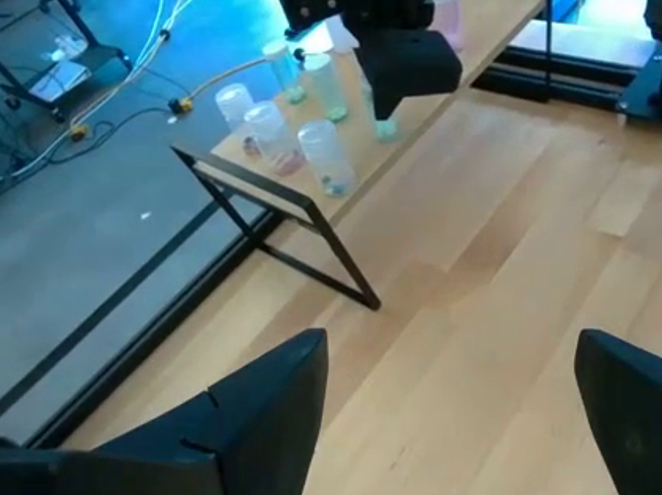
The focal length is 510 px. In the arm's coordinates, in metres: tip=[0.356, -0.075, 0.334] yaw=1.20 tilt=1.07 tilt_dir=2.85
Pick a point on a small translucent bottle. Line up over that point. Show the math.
Small translucent bottle: at (316, 134)
Where the gripper would land: below the image
Gap right in the image ≈ -0.100 m
Gap up in the image ≈ 0.294 m
Image right, in the arm's axes = (cos(yaw), sin(yaw)) = (cos(1.20), sin(1.20)) = (0.362, 0.932)
Image up, in the arm's axes = (-sin(yaw), cos(yaw)) = (-0.932, 0.362)
Move = gap right × image right + gap up × image up = -0.100 × (0.362, 0.932) + 0.294 × (-0.932, 0.362) = (-0.310, 0.013) m
New position = tip + move = (0.356, -0.075) + (-0.310, 0.013) = (0.046, -0.062) m
Length of the move = √((-0.310)² + 0.013²) = 0.310 m
Lined up to begin with (within 0.02 m)? 0.310 ≥ 0.02, so no
